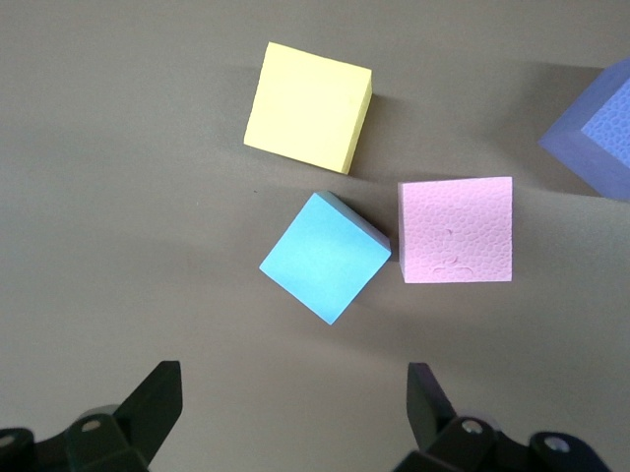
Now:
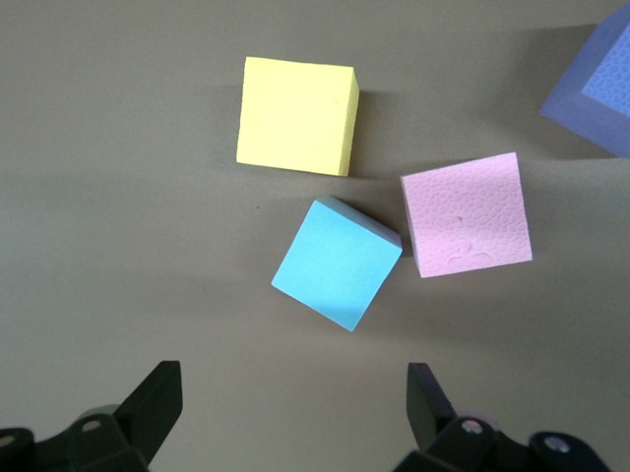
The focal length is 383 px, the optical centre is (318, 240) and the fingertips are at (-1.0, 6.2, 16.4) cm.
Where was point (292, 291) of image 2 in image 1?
[279, 278]
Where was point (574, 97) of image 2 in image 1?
[573, 134]
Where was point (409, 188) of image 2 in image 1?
[407, 195]
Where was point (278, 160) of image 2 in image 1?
[283, 148]
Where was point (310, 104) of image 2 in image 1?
[322, 99]
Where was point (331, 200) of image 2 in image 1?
[328, 195]
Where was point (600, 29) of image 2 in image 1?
[606, 75]
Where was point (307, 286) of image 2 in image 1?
[294, 275]
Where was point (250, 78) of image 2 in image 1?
[269, 63]
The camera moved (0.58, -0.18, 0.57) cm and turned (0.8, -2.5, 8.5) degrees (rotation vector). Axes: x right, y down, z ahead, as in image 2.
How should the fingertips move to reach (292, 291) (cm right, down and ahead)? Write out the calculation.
Match in image 1: (279, 278)
Lens distortion: small
Corrected for the turn = (279, 278) rotated by (-0.8, 2.5, -8.5) degrees = (302, 287)
Disparity in x = 302 - 292 = 10 px
Pixels from centre = 302 - 318 = -16 px
Depth = (focal length * move right - pixels from centre * move ahead) / disparity = (383 * 0.58 - (-16) * 0.57) / 10 = (222.14 - (-9.12)) / 10 = 231.26 / 10 = 23.1 cm
Right of the camera = (x - centre x) * depth / focal length = (292 - 318) * 23.1 / 383 = -1.6 cm
Down from the camera = (y - centre y) * depth / focal length = (291 - 240) * 23.1 / 383 = 3.1 cm
Offset = (right, down, depth) - fingertips = (-1.6, 3.1, 23.1) - (-1.0, 6.2, 16.4) = (-0.6, -3.1, 6.7) cm
Between the fingers? no
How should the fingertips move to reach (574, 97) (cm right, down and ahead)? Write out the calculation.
Match in image 1: (573, 134)
Lens distortion: small
Corrected for the turn = (573, 134) rotated by (-0.8, 2.5, -8.5) degrees = (578, 98)
Disparity in x = 578 - 574 = 4 px, too small to triangulate
Depth ≈ 20.1 cm
Right of the camera ≈ 13.6 cm
Down from the camera ≈ -7.6 cm
Offset = (right, down, depth) - fingertips = (13.6, -7.6, 20.1) - (-1.0, 6.2, 16.4) = (14.6, -13.8, 3.7) cm
Between the fingers? no
